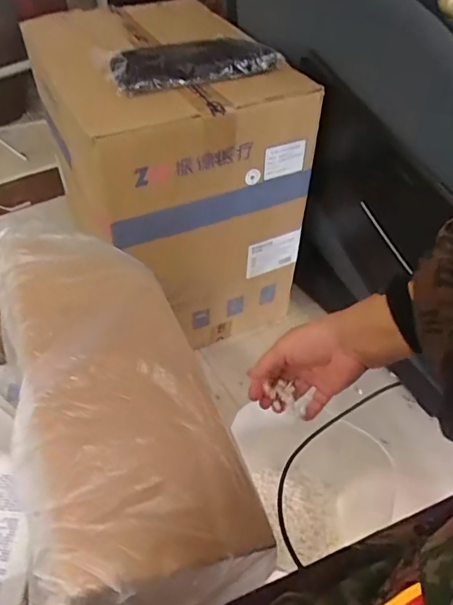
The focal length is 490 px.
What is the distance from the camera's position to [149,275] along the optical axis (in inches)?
26.54

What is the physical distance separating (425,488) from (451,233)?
0.711m

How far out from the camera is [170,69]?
87.3 centimetres

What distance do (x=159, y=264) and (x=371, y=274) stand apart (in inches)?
16.35

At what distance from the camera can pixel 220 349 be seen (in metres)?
1.198

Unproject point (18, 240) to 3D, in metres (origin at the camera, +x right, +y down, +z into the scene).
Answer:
(-0.238, -0.071, 0.564)

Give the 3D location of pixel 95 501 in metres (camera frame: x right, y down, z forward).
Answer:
(-0.100, 0.151, 0.370)

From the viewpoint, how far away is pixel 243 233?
102.1cm

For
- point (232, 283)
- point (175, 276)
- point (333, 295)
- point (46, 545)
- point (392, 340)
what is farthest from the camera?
point (333, 295)

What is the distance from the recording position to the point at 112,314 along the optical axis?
0.546 meters

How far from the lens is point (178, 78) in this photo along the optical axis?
2.857ft

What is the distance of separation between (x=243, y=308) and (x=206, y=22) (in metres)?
0.668

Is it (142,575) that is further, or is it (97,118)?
(97,118)

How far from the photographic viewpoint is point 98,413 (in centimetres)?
43.2

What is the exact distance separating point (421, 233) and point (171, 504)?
0.765 m

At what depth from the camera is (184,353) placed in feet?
1.889

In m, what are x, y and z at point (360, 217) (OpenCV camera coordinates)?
(0.252, -0.159, 0.936)

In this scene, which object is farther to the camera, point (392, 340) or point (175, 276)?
point (175, 276)

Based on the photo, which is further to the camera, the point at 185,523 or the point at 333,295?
the point at 333,295

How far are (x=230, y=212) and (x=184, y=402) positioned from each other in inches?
20.81

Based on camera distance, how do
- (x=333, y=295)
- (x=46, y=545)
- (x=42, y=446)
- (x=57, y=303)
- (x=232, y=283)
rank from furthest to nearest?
(x=333, y=295) > (x=232, y=283) > (x=57, y=303) > (x=42, y=446) > (x=46, y=545)

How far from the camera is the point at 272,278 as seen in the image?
3.808ft

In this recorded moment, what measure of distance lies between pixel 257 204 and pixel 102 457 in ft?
2.232
